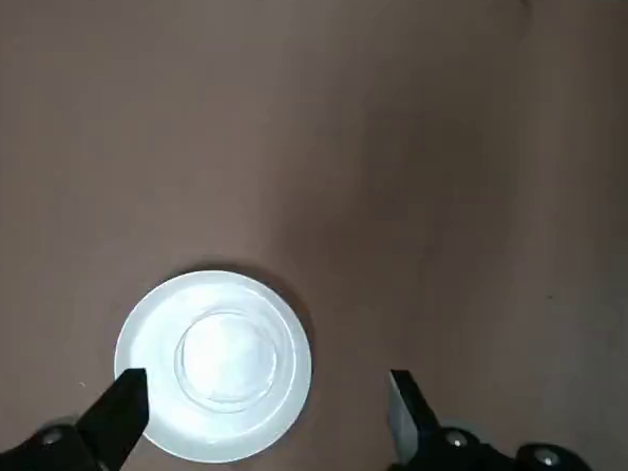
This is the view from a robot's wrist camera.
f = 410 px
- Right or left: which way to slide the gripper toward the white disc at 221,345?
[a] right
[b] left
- b
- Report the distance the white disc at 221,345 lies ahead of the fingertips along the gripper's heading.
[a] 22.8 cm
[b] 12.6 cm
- a
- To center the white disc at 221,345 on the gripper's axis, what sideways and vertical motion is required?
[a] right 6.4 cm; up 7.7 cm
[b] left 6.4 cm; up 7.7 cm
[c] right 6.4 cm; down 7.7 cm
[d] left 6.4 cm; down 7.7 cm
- d
